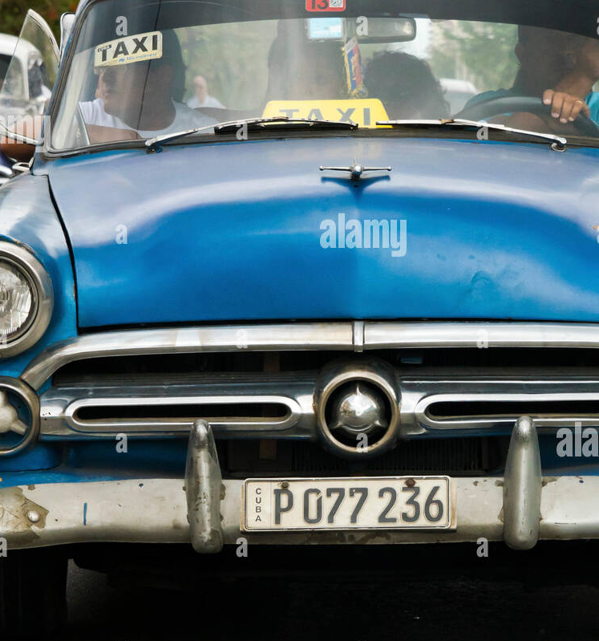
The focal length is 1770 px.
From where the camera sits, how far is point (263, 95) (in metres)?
4.97

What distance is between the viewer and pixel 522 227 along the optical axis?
404 centimetres

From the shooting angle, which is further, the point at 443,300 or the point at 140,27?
the point at 140,27

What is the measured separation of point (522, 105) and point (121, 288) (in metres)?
1.53

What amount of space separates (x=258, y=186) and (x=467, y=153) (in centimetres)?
63

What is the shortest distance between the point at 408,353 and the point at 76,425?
761 millimetres

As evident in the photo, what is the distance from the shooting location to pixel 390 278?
3938 millimetres

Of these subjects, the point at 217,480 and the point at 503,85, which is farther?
the point at 503,85

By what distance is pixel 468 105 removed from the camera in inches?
196

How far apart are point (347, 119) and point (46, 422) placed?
134 centimetres

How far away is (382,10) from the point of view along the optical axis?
16.6 ft

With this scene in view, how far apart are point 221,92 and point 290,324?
128 centimetres

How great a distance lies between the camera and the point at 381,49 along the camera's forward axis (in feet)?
16.4

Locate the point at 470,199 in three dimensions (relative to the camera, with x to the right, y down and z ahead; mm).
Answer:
(398, -282, 4103)

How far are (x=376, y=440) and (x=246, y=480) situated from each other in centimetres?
30

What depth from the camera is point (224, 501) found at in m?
3.90

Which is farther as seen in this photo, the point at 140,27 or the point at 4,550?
the point at 140,27

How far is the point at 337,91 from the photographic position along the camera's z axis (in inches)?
194

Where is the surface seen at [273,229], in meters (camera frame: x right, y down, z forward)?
(-0.06, -0.21, 4.02)

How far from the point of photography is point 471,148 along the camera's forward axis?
4578mm

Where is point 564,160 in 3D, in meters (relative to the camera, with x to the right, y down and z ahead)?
(0.69, -0.42, 4.60)
